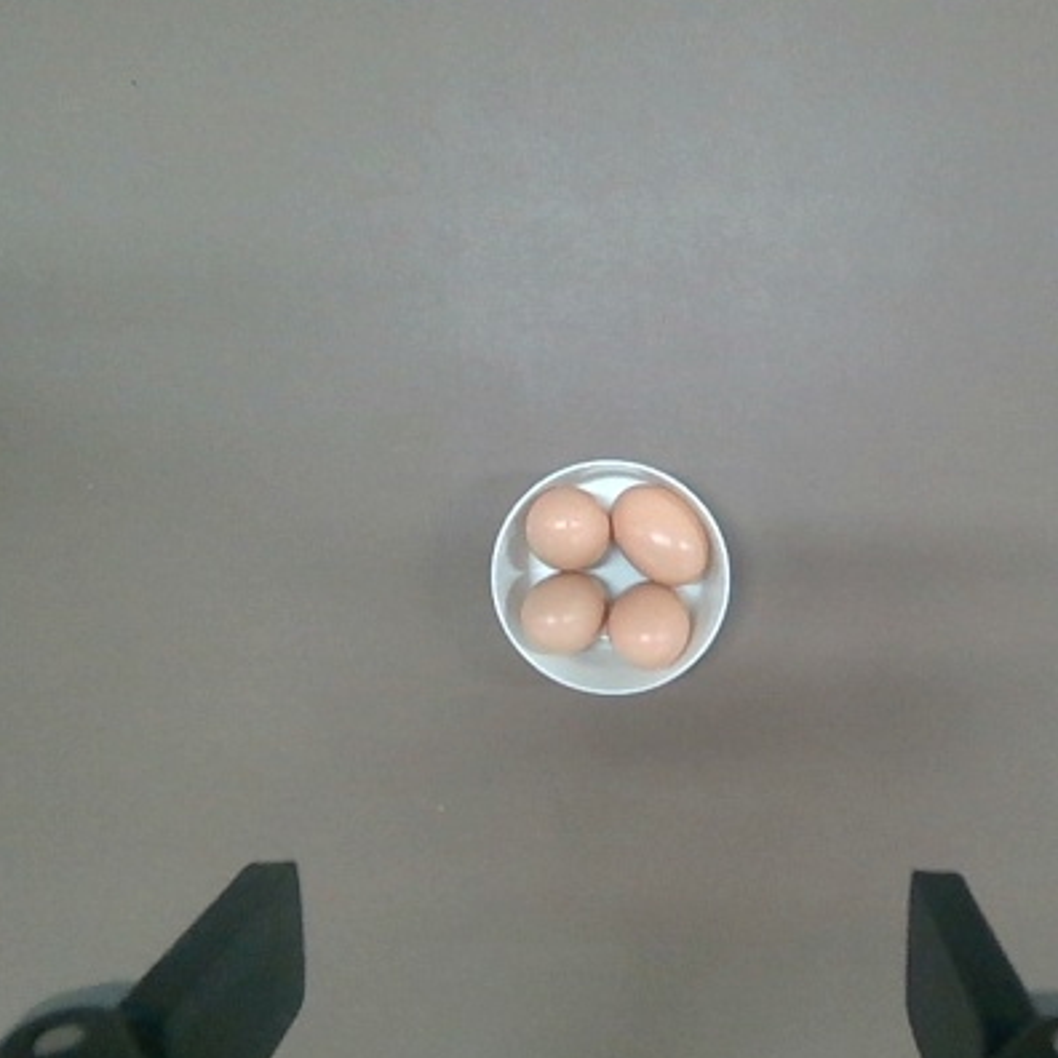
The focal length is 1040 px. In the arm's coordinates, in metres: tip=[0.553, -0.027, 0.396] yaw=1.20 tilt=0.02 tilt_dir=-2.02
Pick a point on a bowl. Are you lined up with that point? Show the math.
Bowl: pixel (597, 669)
Where the gripper would land: (669, 558)
Error right in the picture ≈ -0.037 m
Error up in the picture ≈ -0.059 m
Picture right, in the arm's axes = (cos(yaw), sin(yaw)) = (cos(1.20), sin(1.20)) = (0.362, 0.932)
Picture up, in the arm's axes = (-sin(yaw), cos(yaw)) = (-0.932, 0.362)
Move = error right * picture right + error up * picture up = -0.037 * (0.362, 0.932) + (-0.059) * (-0.932, 0.362) = (0.042, -0.056) m
Goal = tip + move = (0.553, -0.027) + (0.042, -0.056) = (0.595, -0.083) m
Distance to move = sqrt(0.042^2 + (-0.056)^2) = 0.070 m
Lined up (within 0.02 m)? 0.070 >= 0.02, so no
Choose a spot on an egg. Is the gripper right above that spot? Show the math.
Egg: pixel (655, 527)
Where the gripper would land: (669, 558)
Error right in the picture ≈ -0.006 m
Error up in the picture ≈ 0.016 m
Picture right, in the arm's axes = (cos(yaw), sin(yaw)) = (cos(1.20), sin(1.20)) = (0.362, 0.932)
Picture up, in the arm's axes = (-sin(yaw), cos(yaw)) = (-0.932, 0.362)
Move = error right * picture right + error up * picture up = -0.006 * (0.362, 0.932) + 0.016 * (-0.932, 0.362) = (-0.017, 0.000) m
Goal = tip + move = (0.553, -0.027) + (-0.017, 0.000) = (0.536, -0.027) m
Distance to move = sqrt((-0.017)^2 + 0.000^2) = 0.017 m
Lined up (within 0.02 m)? 0.017 < 0.02, so yes
